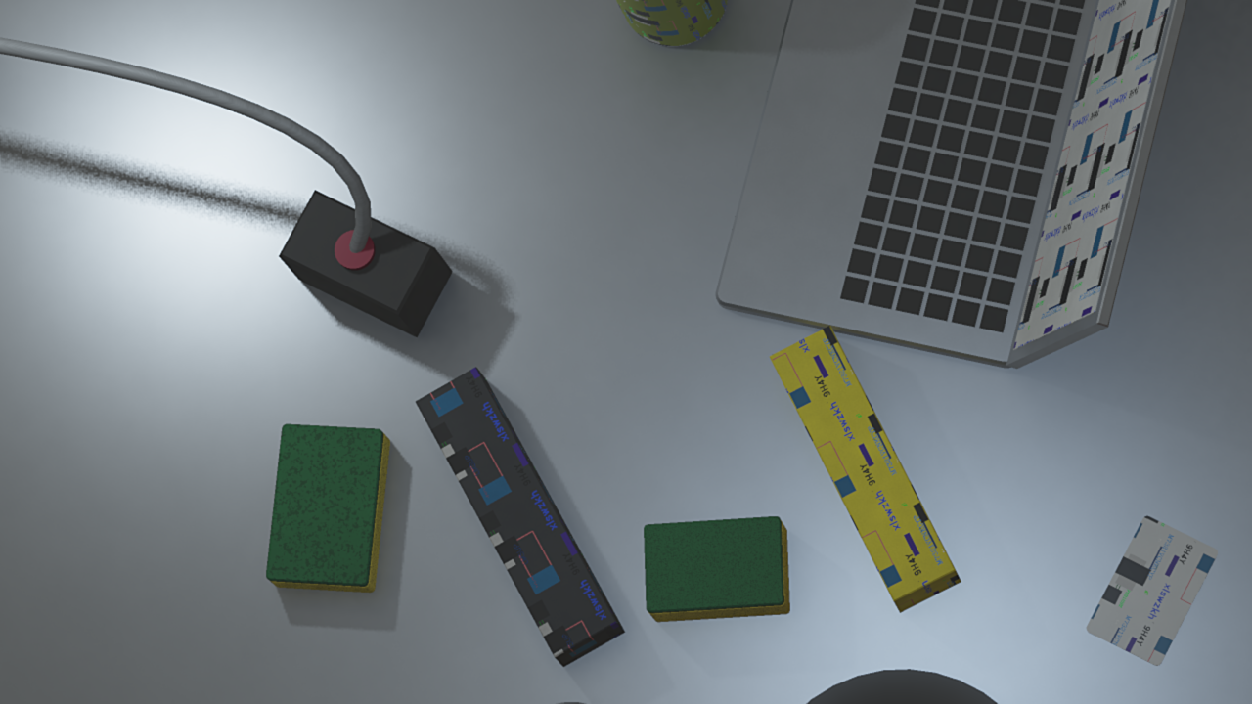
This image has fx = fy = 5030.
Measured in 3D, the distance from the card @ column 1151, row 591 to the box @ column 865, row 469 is 0.2 m.
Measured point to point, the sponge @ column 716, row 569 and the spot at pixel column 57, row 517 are 0.5 m apart.
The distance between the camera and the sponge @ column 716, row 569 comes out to 3.3 m.
